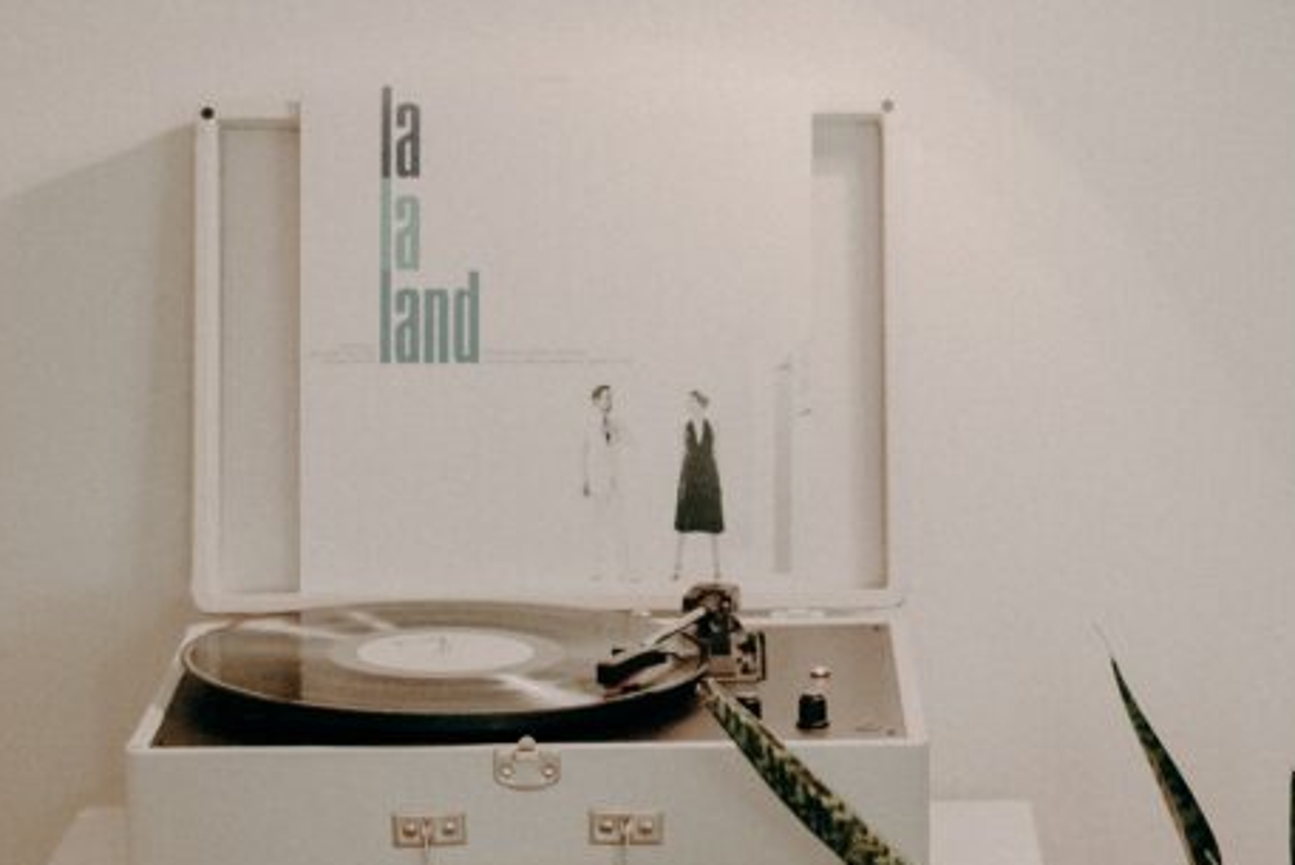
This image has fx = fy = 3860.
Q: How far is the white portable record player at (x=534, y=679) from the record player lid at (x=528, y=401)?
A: 29 cm
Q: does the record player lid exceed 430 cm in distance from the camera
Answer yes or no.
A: No
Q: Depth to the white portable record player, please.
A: 213 cm
